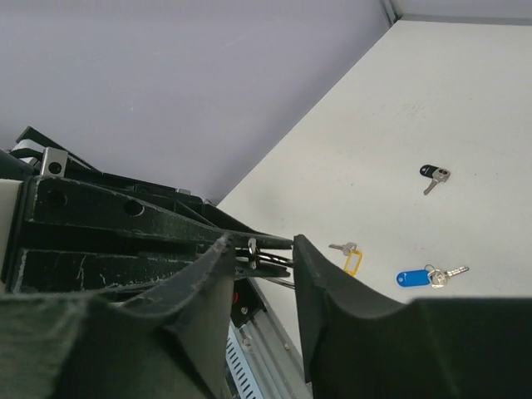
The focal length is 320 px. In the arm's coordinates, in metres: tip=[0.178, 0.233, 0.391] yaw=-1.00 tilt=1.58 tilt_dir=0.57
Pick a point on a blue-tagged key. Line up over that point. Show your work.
Blue-tagged key: pixel (416, 278)
Going straight down, the gripper lands at: (448, 383)
Gap right in the image ≈ 0.002 m
Gap up in the image ≈ 0.134 m
Image right, in the arm's axes = (cos(yaw), sin(yaw)) = (cos(-1.00), sin(-1.00)) = (0.540, -0.841)
Image up, in the arm's axes = (-sin(yaw), cos(yaw)) = (0.841, 0.540)
Move = gap right · image right + gap up · image up = 0.002 · (0.540, -0.841) + 0.134 · (0.841, 0.540) = (0.114, 0.071) m
Target = tip + move = (0.178, 0.233) + (0.114, 0.071) = (0.292, 0.304) m
Length of the move = √(0.114² + 0.071²) = 0.134 m
Lined up to begin with (within 0.02 m)? 0.134 ≥ 0.02, so no
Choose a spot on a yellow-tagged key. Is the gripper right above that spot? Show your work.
Yellow-tagged key: pixel (351, 258)
Going straight down, the gripper lands at: (448, 383)
Gap right in the image ≈ -0.089 m
Gap up in the image ≈ 0.198 m
Image right, in the arm's axes = (cos(yaw), sin(yaw)) = (cos(-1.00), sin(-1.00)) = (0.540, -0.841)
Image up, in the arm's axes = (-sin(yaw), cos(yaw)) = (0.841, 0.540)
Move = gap right · image right + gap up · image up = -0.089 · (0.540, -0.841) + 0.198 · (0.841, 0.540) = (0.118, 0.182) m
Target = tip + move = (0.178, 0.233) + (0.118, 0.182) = (0.296, 0.415) m
Length of the move = √(0.118² + 0.182²) = 0.217 m
Lined up (within 0.02 m)? 0.217 ≥ 0.02, so no
